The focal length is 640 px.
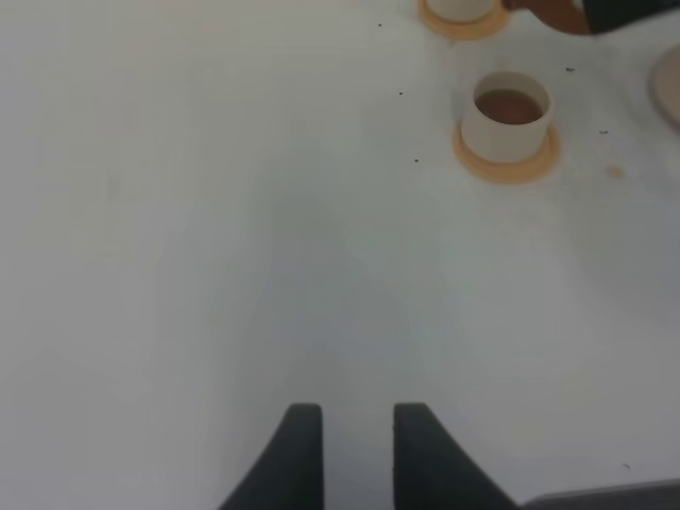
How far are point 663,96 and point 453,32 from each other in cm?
16.3

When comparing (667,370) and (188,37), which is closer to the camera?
(667,370)

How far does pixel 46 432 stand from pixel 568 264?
0.34 m

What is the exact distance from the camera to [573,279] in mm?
408

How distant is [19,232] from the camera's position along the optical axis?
0.46 metres

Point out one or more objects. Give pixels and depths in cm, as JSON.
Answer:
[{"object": "filled cup", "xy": [510, 112], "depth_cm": 45.1}]

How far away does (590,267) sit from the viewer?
411 mm

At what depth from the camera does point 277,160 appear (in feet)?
1.56

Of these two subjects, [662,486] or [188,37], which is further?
[188,37]

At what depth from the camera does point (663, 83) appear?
0.47 meters

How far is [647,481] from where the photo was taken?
34.7cm

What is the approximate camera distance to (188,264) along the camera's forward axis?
1.439 ft

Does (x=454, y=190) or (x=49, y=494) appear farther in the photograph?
(x=454, y=190)

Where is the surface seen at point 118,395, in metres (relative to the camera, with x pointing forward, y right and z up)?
(0.400, -0.135, -0.089)

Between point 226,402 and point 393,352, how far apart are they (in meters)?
0.11

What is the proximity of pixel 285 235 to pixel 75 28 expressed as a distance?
0.943ft

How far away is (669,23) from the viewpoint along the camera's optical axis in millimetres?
503

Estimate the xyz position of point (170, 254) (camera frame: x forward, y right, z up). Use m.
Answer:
(0.443, -0.115, -0.002)
